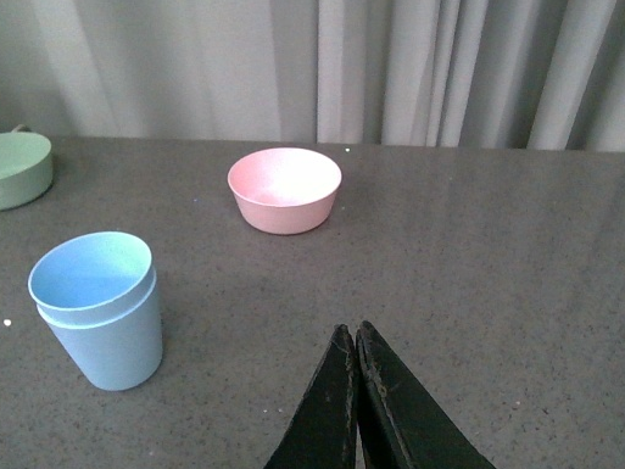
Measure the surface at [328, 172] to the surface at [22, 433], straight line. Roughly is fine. 36 cm
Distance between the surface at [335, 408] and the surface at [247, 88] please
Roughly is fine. 61 cm
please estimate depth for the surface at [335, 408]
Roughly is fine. 7 cm
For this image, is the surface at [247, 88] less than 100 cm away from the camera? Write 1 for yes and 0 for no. 1
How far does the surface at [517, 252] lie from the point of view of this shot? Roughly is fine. 49 cm
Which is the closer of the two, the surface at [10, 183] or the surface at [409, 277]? the surface at [409, 277]
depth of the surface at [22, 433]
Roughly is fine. 33 cm
